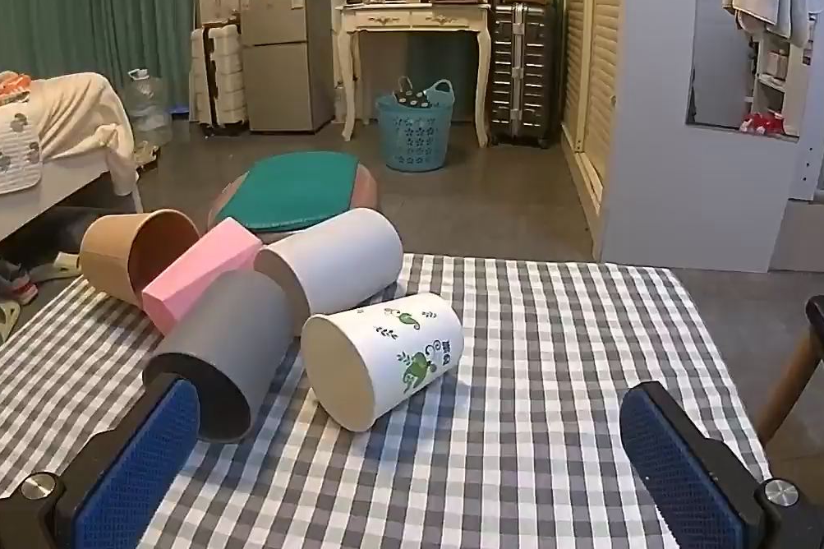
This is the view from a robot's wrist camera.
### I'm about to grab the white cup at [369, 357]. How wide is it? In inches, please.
Roughly 2.3 inches.

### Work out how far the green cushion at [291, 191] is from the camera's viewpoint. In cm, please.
Roughly 73.5 centimeters.

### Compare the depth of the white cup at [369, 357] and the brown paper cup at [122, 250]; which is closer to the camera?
The white cup.

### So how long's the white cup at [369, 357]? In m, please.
Roughly 0.094 meters.

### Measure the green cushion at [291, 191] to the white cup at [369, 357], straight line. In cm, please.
Roughly 52.2 centimeters.

